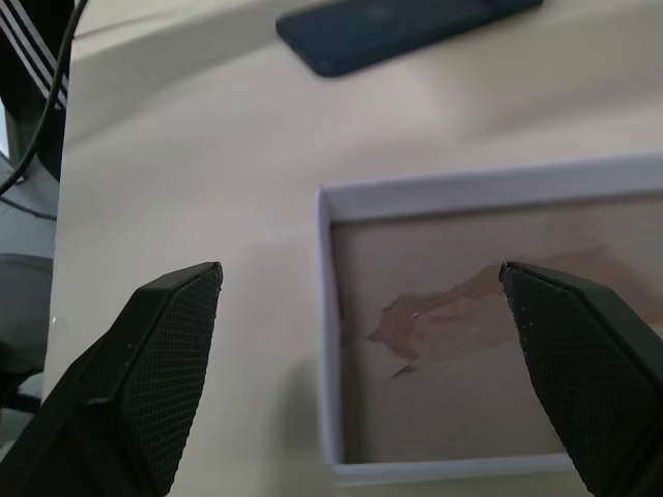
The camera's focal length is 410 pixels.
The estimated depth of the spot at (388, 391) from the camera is 11.6 cm.
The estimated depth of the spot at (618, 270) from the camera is 13.3 cm.
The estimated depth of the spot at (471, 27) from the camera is 23.7 cm.
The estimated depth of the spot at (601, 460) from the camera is 6.6 cm.
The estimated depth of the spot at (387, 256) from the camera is 14.5 cm.
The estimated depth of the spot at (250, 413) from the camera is 11.4 cm.
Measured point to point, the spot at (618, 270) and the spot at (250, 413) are 12.6 cm apart.
